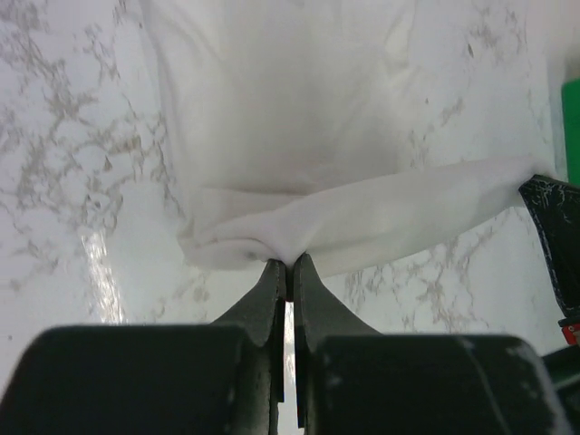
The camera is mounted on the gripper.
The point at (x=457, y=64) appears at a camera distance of 371 mm.
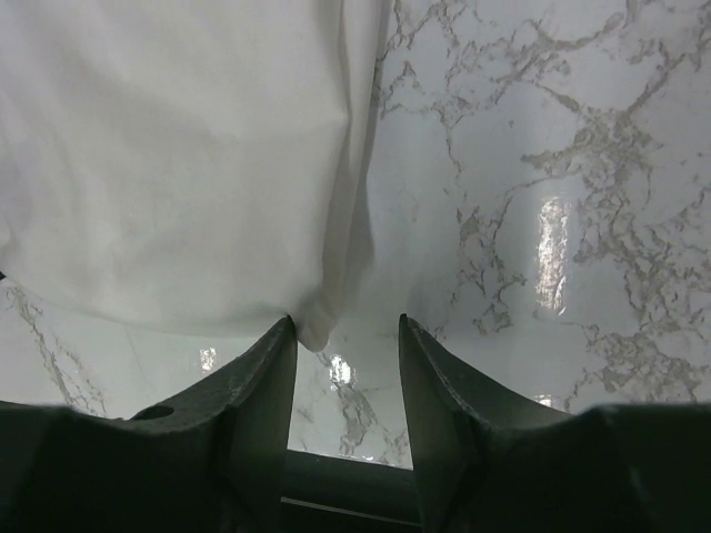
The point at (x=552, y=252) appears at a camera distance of 135 mm.
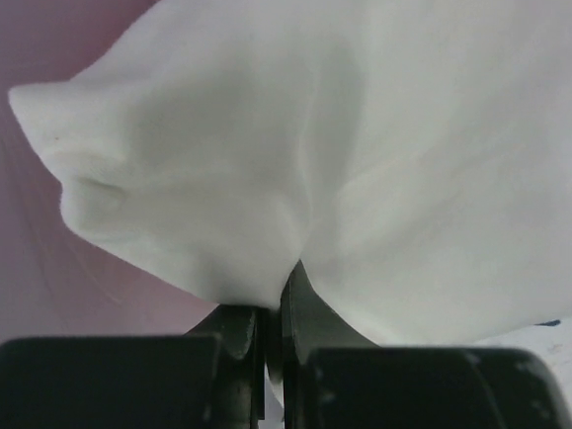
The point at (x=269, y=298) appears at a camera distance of 101 mm.
